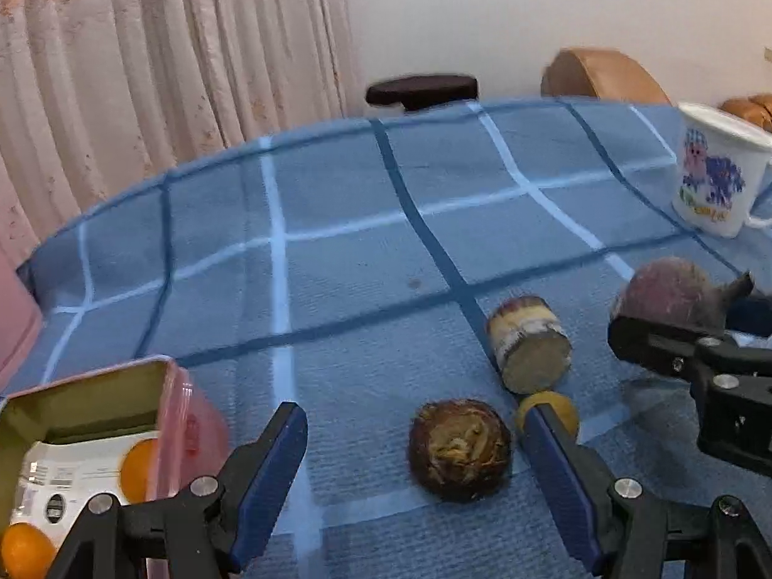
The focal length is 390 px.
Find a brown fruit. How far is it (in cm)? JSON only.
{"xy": [460, 451], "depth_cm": 12.7}
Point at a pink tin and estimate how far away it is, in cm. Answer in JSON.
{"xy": [183, 416], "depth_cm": 12.5}
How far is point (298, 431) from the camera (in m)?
0.11
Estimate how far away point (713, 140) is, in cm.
20.8
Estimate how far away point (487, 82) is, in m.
2.12
